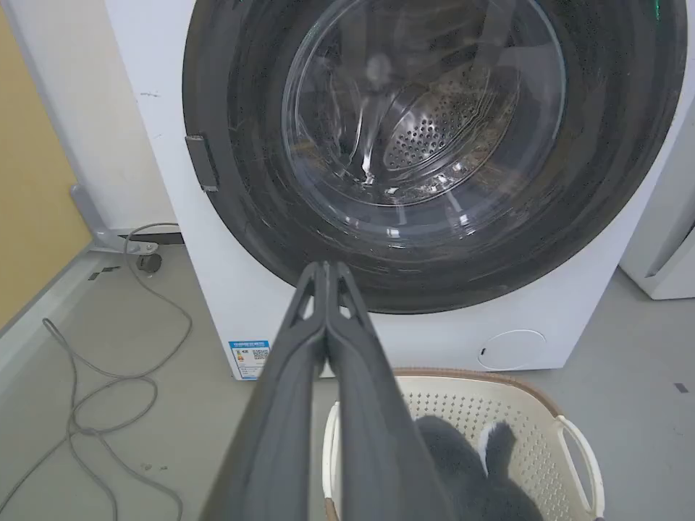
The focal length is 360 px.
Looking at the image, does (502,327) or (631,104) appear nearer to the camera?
(631,104)

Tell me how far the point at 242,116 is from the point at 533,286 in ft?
1.50

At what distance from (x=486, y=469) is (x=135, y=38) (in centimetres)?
62.8

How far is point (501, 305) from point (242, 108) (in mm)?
453

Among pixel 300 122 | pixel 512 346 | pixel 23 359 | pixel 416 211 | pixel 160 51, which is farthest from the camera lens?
pixel 23 359

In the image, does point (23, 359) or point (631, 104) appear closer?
point (631, 104)

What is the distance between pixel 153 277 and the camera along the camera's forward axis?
988 millimetres

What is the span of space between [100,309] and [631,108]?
3.638 ft

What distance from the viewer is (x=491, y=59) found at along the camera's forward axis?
1.230ft

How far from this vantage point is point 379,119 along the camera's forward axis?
1.377 feet

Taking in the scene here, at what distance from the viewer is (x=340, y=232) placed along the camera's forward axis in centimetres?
46.5

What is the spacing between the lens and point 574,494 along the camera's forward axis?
0.40 m

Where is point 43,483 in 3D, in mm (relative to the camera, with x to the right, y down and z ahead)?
(-510, 375, 553)

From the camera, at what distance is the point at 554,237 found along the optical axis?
0.43 metres

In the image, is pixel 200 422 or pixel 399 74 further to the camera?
pixel 200 422

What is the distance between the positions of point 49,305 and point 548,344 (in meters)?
1.15

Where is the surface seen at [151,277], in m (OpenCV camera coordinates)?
(-0.563, 0.050, 0.988)

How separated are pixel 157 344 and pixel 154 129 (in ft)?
1.89

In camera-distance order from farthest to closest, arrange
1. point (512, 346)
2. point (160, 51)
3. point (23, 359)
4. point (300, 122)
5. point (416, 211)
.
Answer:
point (23, 359) → point (512, 346) → point (416, 211) → point (300, 122) → point (160, 51)

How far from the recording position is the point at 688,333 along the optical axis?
2.413 ft

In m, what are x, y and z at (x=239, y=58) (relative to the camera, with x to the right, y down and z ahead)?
(-0.103, -0.191, 0.324)

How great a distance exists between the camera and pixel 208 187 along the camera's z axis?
0.38 m

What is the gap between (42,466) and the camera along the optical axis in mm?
575
